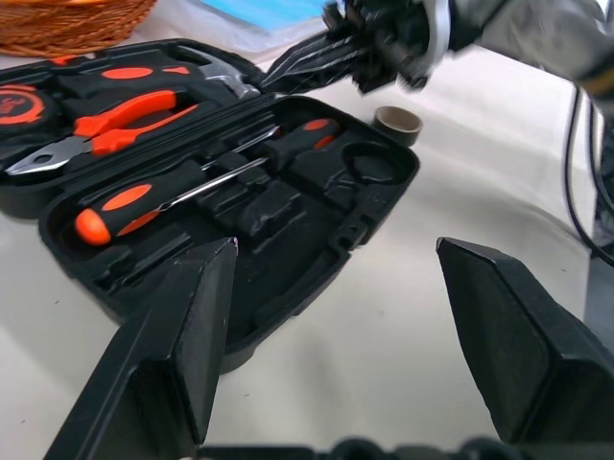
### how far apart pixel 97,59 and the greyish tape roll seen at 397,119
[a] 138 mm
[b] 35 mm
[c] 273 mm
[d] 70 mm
c

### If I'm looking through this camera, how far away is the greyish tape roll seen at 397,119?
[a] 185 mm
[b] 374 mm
b

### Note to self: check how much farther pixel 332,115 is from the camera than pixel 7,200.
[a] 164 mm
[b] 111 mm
b

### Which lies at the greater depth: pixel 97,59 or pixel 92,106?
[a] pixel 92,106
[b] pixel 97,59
b

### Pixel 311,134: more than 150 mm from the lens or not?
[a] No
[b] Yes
b

